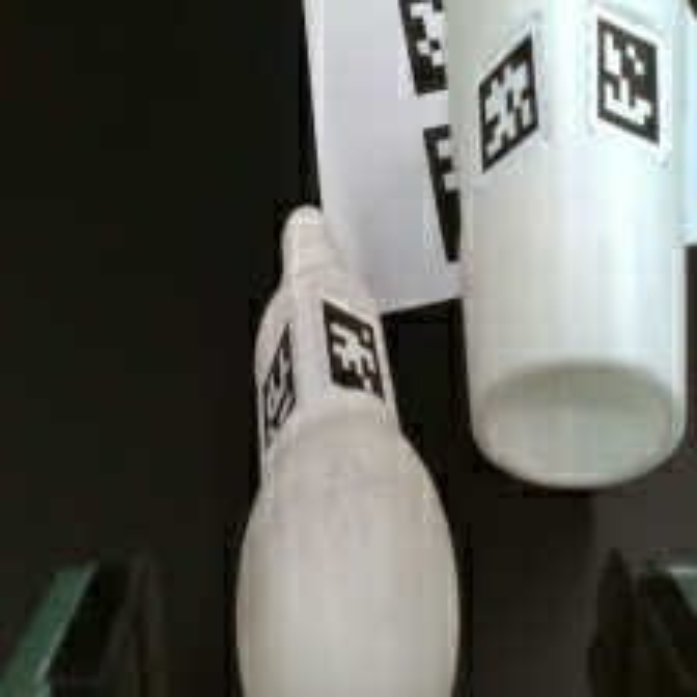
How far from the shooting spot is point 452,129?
0.190m

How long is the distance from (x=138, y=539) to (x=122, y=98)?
137 mm

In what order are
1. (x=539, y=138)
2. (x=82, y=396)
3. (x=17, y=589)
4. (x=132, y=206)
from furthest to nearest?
(x=132, y=206), (x=82, y=396), (x=17, y=589), (x=539, y=138)

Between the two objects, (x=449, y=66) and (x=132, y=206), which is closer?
(x=449, y=66)

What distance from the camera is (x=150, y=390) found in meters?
0.193

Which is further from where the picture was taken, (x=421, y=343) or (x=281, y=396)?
(x=421, y=343)

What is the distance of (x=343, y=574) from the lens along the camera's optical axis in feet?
0.359

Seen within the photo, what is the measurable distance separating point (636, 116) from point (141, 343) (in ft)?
0.596

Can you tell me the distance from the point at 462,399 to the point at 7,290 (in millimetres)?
192

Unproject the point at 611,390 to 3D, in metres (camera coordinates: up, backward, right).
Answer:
(-0.009, -0.166, 0.087)

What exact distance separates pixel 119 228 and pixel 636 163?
7.93 inches

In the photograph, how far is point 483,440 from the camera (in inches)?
6.53

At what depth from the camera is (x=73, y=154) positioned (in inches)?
9.28

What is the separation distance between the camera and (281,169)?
0.760 feet

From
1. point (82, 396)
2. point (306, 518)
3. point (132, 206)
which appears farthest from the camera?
point (132, 206)

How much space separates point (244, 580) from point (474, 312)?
0.085m

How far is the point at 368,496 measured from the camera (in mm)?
115

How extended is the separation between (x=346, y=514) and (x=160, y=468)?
0.099 meters

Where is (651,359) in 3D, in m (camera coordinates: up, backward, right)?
(-0.002, -0.130, 0.079)

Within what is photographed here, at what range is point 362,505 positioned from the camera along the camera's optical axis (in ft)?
0.374

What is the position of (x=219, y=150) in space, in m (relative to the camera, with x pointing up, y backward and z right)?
(0.052, -0.236, -0.064)

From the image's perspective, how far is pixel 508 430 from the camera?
17.3cm

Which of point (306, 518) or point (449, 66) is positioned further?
point (449, 66)
